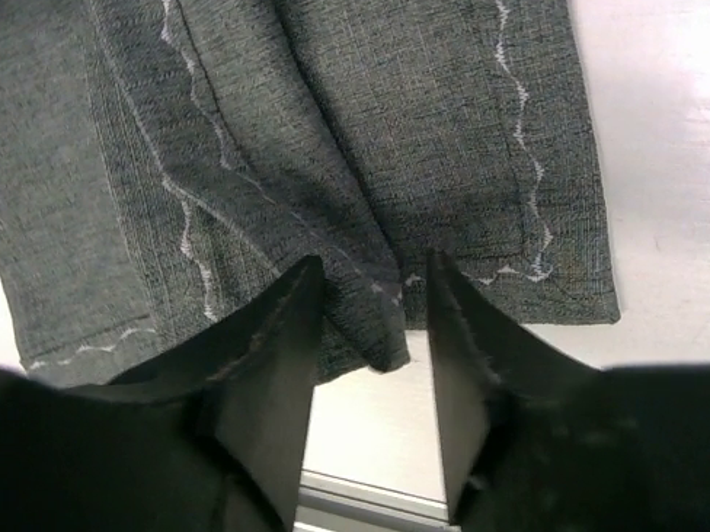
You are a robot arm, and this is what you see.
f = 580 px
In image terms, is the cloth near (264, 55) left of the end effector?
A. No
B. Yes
B
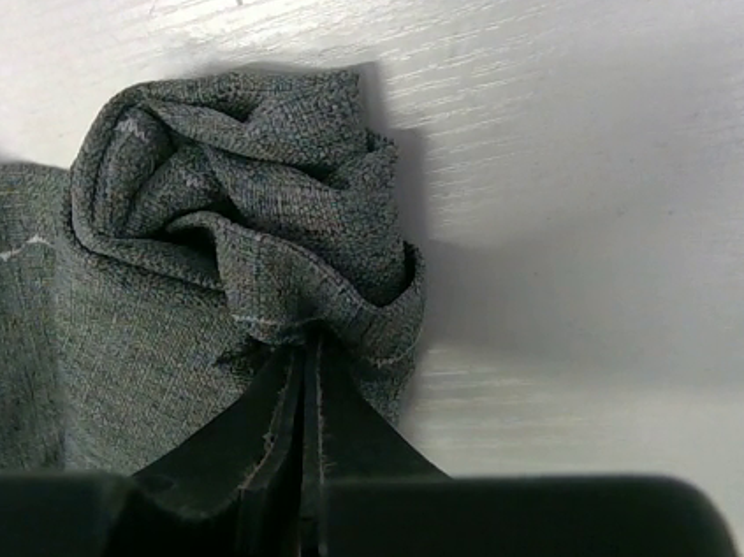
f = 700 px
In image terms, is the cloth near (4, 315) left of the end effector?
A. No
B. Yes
B
